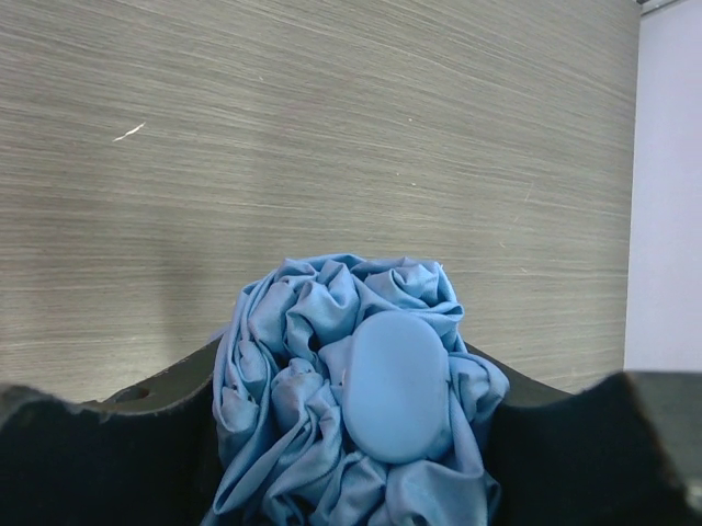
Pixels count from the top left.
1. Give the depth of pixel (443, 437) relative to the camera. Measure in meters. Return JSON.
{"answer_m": 0.076}
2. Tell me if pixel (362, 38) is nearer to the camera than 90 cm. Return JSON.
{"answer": true}
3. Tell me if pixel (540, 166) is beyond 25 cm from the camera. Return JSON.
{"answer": true}
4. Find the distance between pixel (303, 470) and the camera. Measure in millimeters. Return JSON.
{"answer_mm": 74}
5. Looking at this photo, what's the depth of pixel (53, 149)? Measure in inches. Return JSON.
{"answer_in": 11.1}
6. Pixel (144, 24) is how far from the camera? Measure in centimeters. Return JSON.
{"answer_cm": 30.9}
